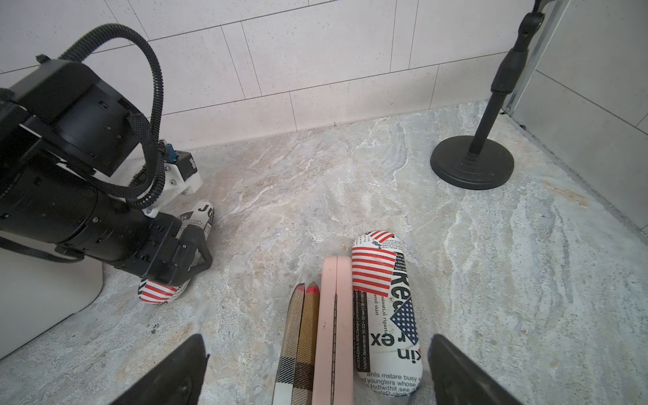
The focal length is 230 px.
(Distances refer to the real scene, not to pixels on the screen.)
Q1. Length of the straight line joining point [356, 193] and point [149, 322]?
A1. 33.9 cm

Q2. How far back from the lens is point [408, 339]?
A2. 20.7 cm

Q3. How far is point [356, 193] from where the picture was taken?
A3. 37.7 cm

